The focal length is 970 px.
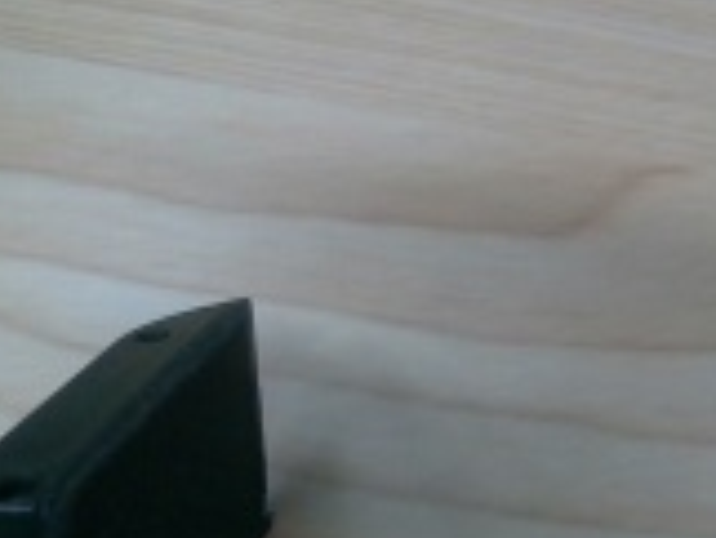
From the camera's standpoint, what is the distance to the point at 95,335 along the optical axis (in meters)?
0.12

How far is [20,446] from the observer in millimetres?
69

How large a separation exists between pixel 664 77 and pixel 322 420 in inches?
2.47

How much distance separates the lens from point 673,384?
4.04 inches

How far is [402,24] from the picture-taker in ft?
0.45

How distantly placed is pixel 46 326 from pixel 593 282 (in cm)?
6.4

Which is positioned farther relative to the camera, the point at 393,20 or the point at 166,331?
the point at 393,20

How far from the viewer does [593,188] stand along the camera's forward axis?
11.7 cm

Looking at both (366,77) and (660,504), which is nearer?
(660,504)

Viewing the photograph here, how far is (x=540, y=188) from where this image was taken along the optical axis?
0.12 m

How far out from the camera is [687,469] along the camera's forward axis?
0.320 feet

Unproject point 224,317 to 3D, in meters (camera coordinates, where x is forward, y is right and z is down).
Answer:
(0.088, -0.011, 0.004)

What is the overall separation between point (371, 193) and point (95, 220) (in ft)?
0.11

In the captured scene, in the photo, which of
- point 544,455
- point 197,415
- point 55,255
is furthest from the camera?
point 55,255

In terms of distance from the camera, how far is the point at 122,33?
0.14 meters

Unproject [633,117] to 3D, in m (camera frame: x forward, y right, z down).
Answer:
(0.122, 0.036, -0.020)

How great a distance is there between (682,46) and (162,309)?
0.246 feet

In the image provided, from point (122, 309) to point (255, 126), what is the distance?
0.03m

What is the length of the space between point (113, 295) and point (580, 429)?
58 mm

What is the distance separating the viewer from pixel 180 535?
3.01 inches

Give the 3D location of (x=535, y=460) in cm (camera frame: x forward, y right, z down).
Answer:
(10.1, 1.9, 2.1)

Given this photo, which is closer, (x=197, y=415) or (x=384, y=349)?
(x=197, y=415)

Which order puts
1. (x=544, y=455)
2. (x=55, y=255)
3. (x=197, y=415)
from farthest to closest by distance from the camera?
(x=55, y=255) > (x=544, y=455) > (x=197, y=415)
